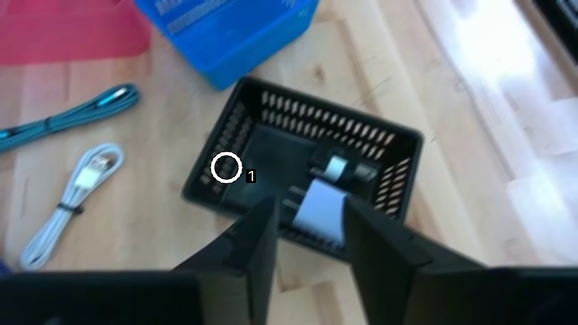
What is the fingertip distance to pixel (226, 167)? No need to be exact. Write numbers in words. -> Sixteen centimetres.
